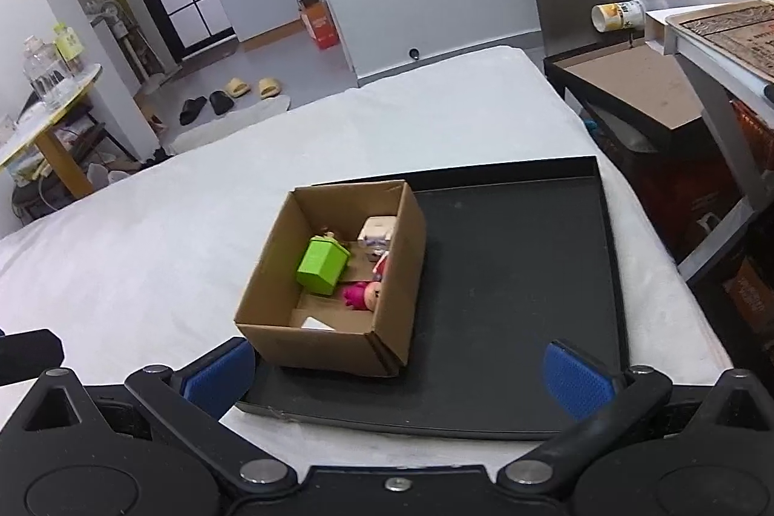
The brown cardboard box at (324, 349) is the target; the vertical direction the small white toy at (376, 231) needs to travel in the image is down.
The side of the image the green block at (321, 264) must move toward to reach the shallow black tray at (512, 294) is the right.
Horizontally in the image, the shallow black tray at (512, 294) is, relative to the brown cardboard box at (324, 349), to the right.
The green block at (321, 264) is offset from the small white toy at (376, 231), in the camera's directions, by 0.063 m left, 0.038 m down and 0.020 m back.
